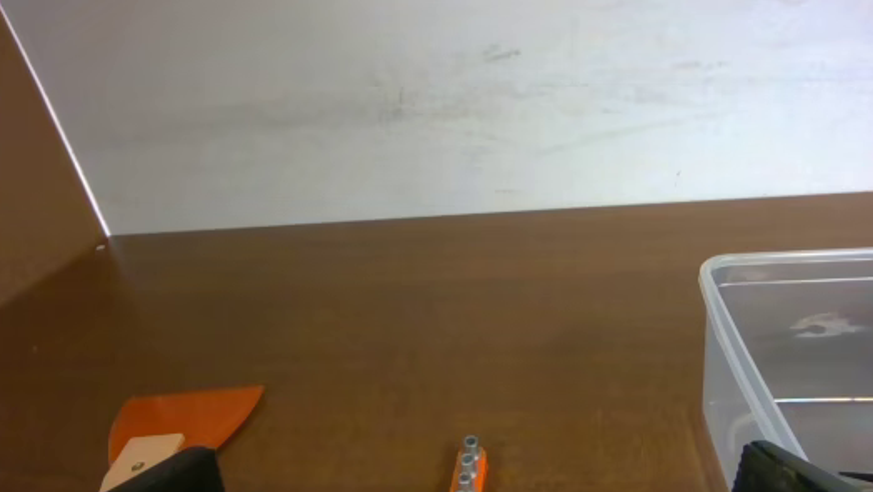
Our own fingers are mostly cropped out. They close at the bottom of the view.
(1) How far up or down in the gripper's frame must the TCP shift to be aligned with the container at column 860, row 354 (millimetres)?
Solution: Down: 106 mm.
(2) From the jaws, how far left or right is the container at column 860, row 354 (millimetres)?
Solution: Right: 223 mm.
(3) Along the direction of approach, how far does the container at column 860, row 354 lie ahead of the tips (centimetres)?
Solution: ~19.6 cm.
